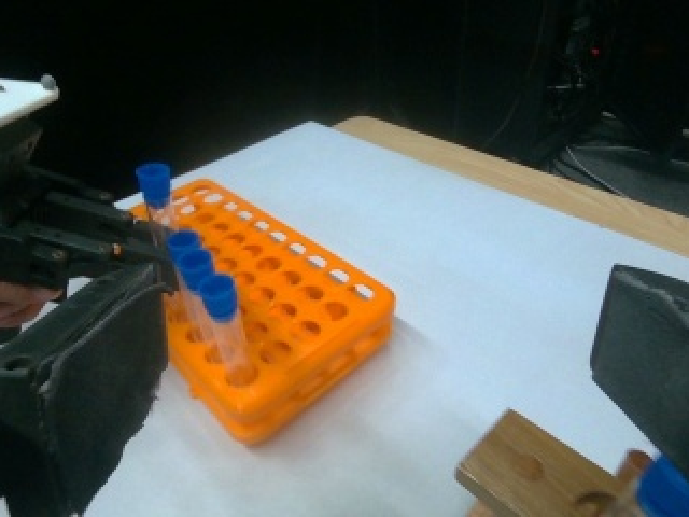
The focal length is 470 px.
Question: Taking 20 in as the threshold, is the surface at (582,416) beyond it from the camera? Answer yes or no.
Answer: No

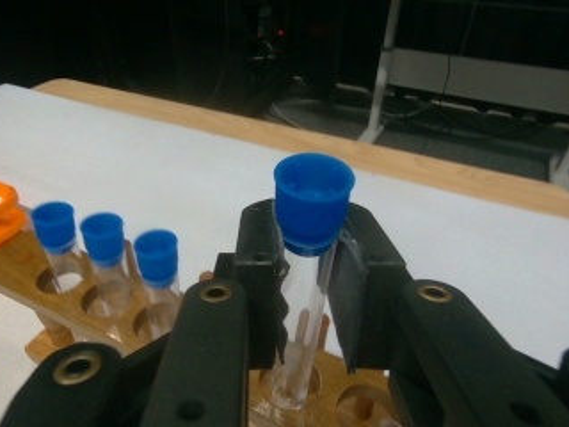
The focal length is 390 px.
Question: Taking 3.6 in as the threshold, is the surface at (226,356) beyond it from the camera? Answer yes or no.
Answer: No

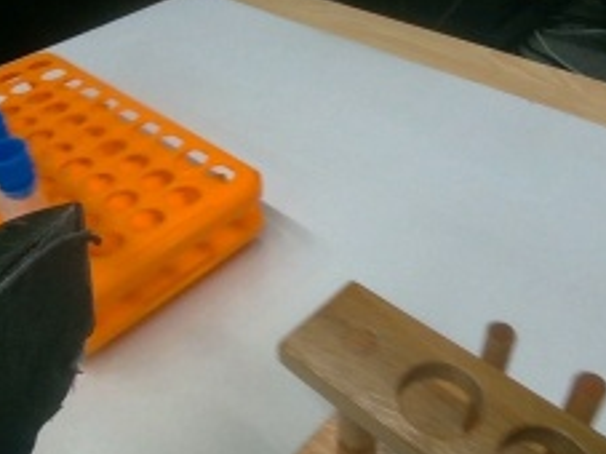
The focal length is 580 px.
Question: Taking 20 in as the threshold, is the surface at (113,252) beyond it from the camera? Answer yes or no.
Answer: No

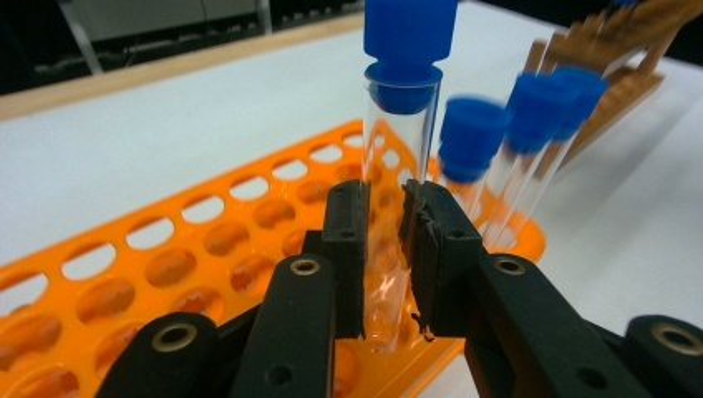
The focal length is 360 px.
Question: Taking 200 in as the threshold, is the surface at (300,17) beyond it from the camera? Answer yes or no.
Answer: No

